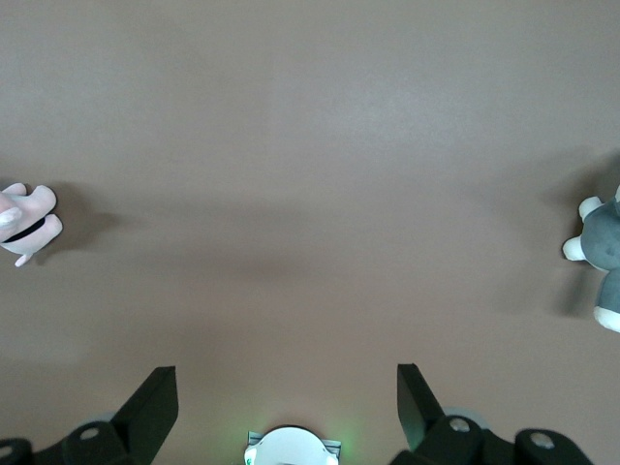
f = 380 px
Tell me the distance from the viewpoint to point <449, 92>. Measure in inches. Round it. Roughly 23in
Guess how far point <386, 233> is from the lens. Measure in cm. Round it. Roughly 65cm
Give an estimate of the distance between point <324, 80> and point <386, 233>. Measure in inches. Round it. Roughly 11in
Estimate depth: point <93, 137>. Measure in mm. Roughly 634mm
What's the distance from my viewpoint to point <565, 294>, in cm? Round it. Roughly 65cm
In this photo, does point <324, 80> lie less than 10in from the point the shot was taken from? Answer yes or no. No
